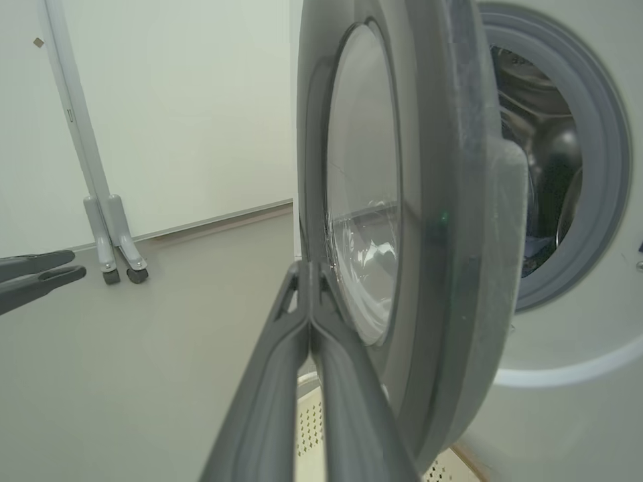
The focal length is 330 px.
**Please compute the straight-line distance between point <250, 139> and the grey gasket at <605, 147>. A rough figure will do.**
Straight-line distance, point <250, 139> to the grey gasket at <605, 147>: 102 cm.

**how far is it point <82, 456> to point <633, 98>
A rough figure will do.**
Measured in 3D, the distance from point <82, 456> to point <633, 98> is 81 cm.

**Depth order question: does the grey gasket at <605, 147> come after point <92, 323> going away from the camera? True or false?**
False

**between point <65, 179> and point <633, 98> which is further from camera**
Between point <65, 179> and point <633, 98>, the greater distance from the camera belongs to point <65, 179>.

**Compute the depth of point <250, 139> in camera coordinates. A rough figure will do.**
Measured from the camera, point <250, 139> is 113 cm away.

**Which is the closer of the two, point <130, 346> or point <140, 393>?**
Of point <130, 346> and point <140, 393>, the shallower in depth is point <140, 393>.

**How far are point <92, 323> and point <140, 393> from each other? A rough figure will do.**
Between point <92, 323> and point <140, 393>, the distance is 29 cm.

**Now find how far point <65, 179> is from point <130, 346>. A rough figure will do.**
The vector from point <130, 346> to point <65, 179> has a length of 58 cm.

